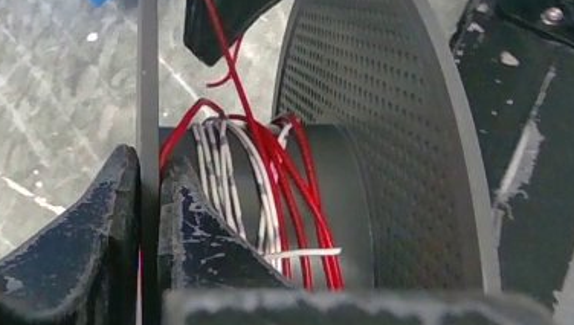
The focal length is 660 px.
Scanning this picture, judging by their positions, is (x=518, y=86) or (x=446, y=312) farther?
(x=518, y=86)

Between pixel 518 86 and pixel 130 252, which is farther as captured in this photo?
pixel 518 86

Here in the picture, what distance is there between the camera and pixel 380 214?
0.616ft

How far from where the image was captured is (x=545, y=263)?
443 millimetres

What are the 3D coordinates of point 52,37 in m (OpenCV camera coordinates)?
(-0.168, -0.089, 0.450)

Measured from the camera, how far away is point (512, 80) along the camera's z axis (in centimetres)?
47.8

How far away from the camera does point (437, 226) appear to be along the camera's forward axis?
159mm

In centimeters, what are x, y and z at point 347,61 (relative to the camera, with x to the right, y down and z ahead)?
(1.8, -3.2, 21.2)

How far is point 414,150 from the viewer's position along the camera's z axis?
0.171 metres

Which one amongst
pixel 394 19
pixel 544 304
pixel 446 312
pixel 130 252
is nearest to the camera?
pixel 446 312

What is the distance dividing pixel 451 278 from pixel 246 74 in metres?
0.323

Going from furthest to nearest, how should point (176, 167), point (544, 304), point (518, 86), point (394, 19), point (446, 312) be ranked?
1. point (518, 86)
2. point (544, 304)
3. point (394, 19)
4. point (176, 167)
5. point (446, 312)

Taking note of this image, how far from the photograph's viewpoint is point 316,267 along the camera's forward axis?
0.184m

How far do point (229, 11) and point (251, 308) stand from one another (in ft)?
0.708

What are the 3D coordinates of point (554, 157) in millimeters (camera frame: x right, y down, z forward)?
(172, -5, 463)

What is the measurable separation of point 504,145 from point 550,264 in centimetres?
7.8

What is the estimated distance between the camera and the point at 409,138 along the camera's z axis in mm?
174

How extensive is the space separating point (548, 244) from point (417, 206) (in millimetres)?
309

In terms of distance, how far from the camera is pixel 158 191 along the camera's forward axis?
11.8cm

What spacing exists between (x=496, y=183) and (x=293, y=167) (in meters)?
0.293

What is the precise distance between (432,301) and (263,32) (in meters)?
0.444

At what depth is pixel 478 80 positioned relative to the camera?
1.567 feet
